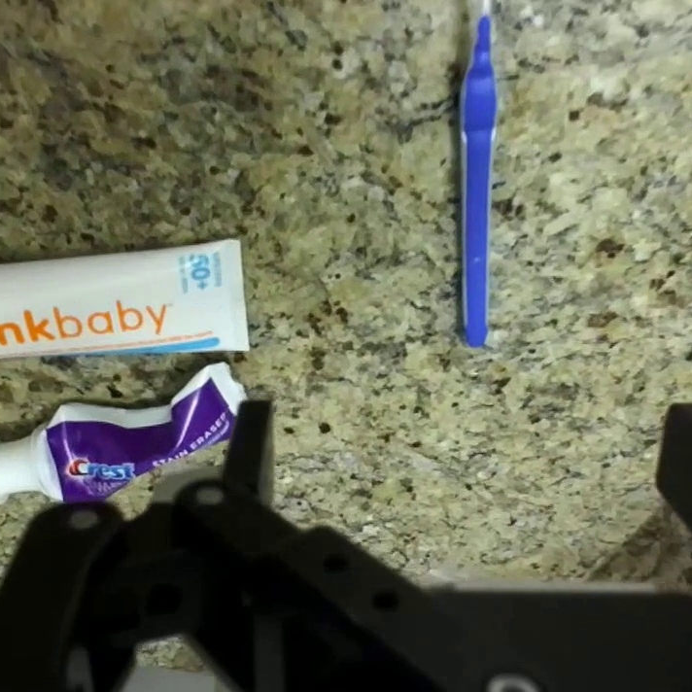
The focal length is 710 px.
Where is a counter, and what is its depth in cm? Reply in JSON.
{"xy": [348, 166], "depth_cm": 26.5}
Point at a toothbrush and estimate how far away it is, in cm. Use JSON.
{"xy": [477, 187], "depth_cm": 26.1}
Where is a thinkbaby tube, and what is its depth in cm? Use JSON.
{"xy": [38, 306], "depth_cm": 27.1}
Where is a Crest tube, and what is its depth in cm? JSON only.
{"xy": [129, 443], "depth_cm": 31.9}
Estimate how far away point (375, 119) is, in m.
0.25
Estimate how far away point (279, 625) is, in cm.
9.5
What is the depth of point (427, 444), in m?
0.36
